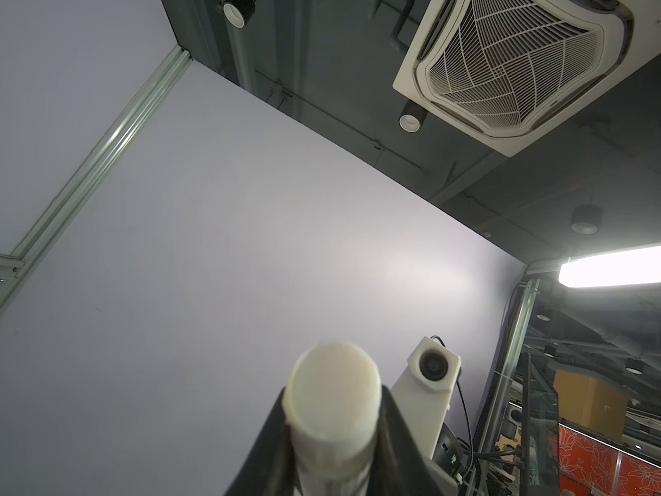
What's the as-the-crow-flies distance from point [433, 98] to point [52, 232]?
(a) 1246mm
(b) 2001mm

(b)

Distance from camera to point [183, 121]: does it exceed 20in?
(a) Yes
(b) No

(a)

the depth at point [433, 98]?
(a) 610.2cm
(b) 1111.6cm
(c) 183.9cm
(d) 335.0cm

(c)

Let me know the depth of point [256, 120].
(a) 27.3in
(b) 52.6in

(a)

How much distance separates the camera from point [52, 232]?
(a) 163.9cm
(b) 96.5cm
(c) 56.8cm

(c)

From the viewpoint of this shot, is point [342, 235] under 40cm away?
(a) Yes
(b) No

(b)

